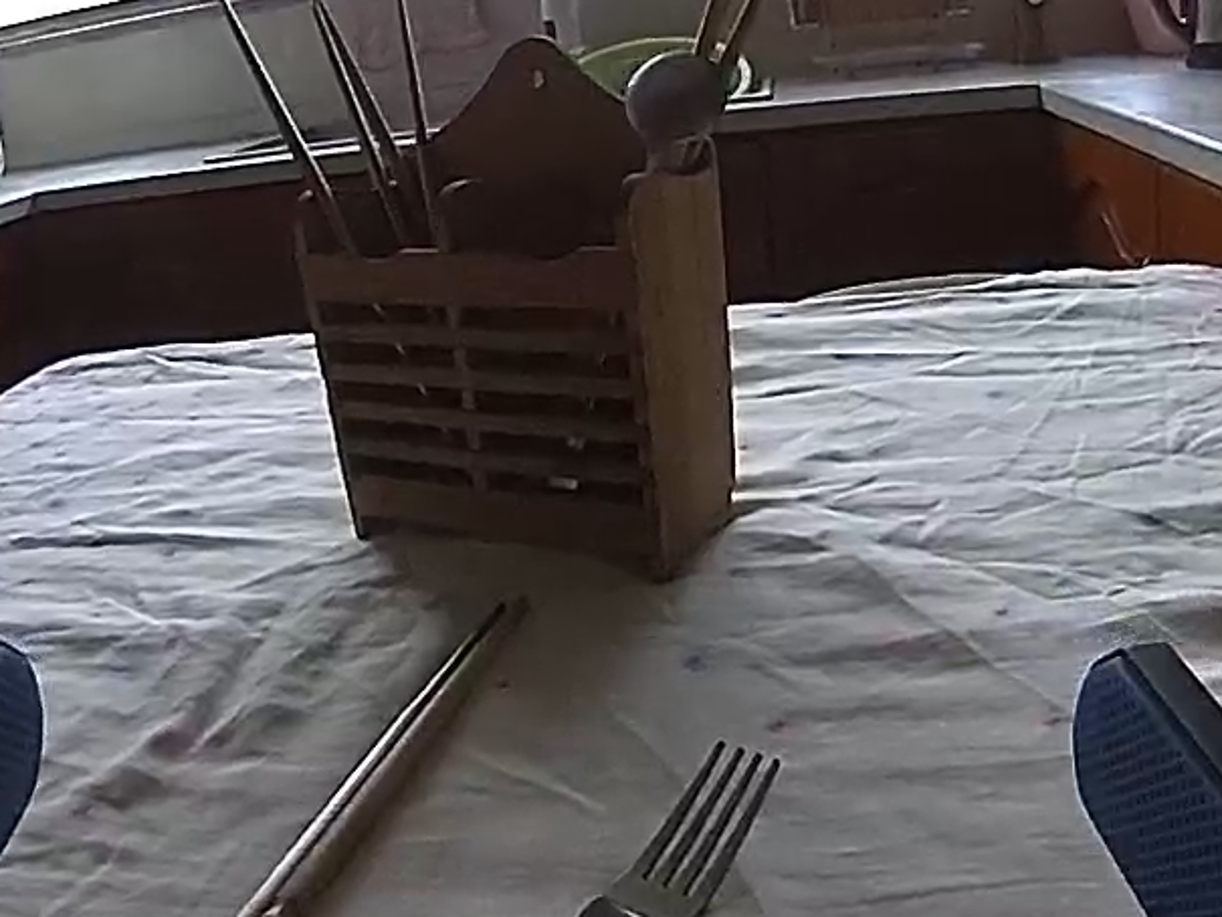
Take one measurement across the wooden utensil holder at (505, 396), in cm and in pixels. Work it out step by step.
Physical span ≈ 15.8 cm
Edges: (311, 325), (727, 301)
Span in the image = √((727 − 311)² + (325 − 301)²) = 417 px
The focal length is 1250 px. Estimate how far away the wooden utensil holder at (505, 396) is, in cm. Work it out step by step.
Depth = focal length × physical span / span in the image = 1250 × 15.8 / 417 = 47.4 cm
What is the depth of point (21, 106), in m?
2.355
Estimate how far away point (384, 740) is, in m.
0.329
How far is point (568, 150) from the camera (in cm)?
46.9
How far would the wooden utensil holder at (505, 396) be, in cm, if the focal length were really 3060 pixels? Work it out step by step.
Depth = focal length × physical span / span in the image = 3060 × 15.8 / 417 = 115.9 cm
